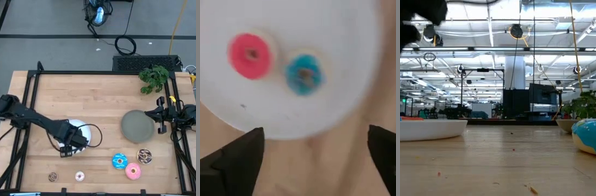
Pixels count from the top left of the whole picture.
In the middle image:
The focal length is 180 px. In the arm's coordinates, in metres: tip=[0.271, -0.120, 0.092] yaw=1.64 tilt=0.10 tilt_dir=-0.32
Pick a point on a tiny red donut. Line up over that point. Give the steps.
Tiny red donut: pixel (249, 55)
Where the gripper would land: (310, 77)
Offset right in the image ≈ -0.071 m
Offset up in the image ≈ 0.024 m
Image right, in the arm's axes = (cos(yaw), sin(yaw)) = (cos(1.64), sin(1.64)) = (-0.069, 0.998)
Image up, in the arm's axes = (-sin(yaw), cos(yaw)) = (-0.998, -0.069)
Move = offset right × image right + offset up × image up = -0.071 × (-0.069, 0.998) + 0.024 × (-0.998, -0.069) = (-0.019, -0.073) m
Target = tip + move = (0.271, -0.120) + (-0.019, -0.073) = (0.252, -0.193) m
Distance to move = √((-0.019)² + (-0.073)²) = 0.075 m
Already lined up (within 0.02 m)? 0.075 ≥ 0.02, so no
